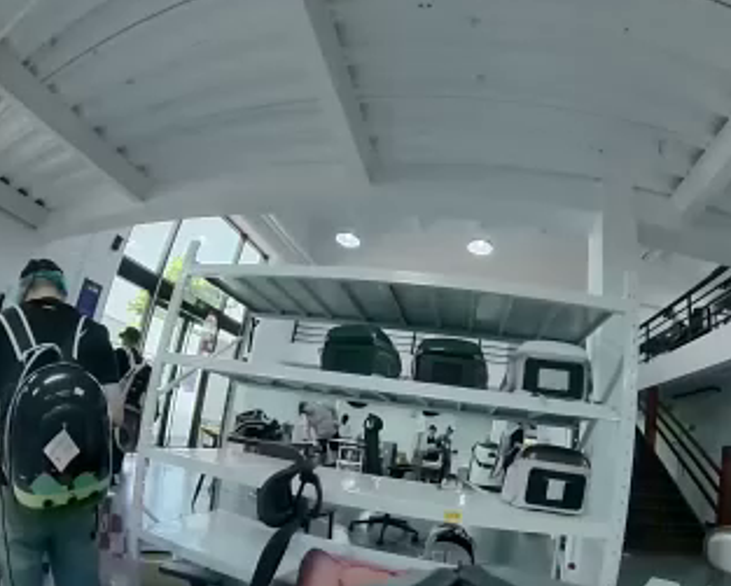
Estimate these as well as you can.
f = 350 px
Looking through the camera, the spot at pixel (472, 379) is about 1.33 m away.
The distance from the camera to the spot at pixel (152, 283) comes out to 5.62 m.
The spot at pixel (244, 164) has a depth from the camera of 2.65 m.
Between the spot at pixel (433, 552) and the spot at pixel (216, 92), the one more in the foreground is the spot at pixel (433, 552).
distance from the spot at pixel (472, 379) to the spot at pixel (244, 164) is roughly 2.26 m
